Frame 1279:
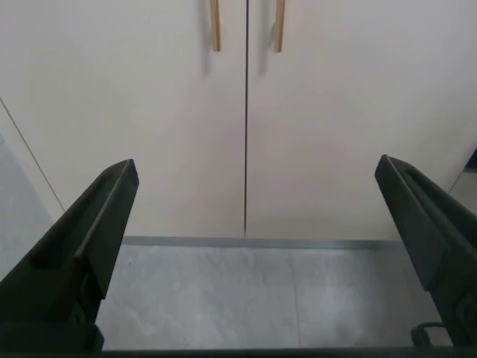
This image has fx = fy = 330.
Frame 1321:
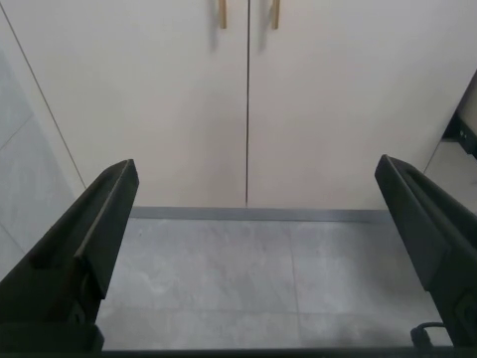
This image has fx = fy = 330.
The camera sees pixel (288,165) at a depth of 29 inches.
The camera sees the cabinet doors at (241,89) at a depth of 24 inches.
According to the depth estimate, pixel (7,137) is 22 inches from the camera.
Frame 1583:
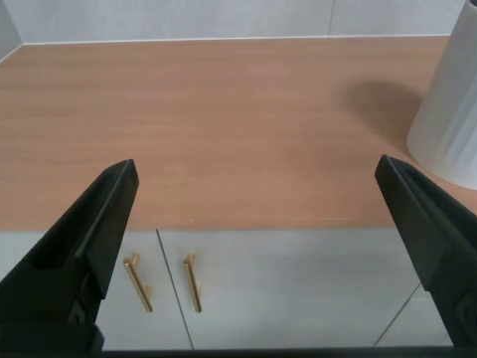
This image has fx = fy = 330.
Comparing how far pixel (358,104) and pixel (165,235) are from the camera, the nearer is pixel (165,235).
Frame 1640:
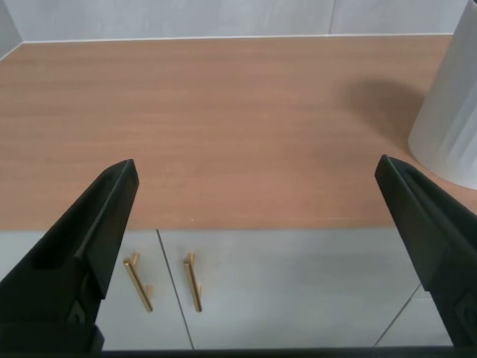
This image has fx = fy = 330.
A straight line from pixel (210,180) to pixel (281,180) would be 4 inches long.
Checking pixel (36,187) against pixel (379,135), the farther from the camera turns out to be pixel (379,135).
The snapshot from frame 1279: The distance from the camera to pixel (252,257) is 34 inches.
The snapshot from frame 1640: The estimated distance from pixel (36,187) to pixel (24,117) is 8 inches.
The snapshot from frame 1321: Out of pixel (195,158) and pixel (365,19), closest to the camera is pixel (365,19).
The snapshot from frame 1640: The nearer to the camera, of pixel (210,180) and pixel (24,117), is pixel (210,180).
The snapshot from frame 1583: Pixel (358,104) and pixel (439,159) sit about 8 inches from each other.
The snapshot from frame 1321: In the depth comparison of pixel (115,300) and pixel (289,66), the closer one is pixel (289,66).
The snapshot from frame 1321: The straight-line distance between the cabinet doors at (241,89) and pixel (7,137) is 17 inches.
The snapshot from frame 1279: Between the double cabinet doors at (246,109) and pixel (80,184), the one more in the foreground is the double cabinet doors at (246,109).
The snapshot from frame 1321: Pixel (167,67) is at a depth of 23 inches.
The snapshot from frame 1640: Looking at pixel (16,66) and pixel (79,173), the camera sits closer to pixel (79,173).
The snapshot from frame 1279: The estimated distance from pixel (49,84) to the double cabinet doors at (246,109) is 12 inches.
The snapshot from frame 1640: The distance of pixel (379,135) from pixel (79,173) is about 17 inches.
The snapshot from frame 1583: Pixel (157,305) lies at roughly 21 inches from the camera.
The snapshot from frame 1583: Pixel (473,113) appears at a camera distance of 14 inches.
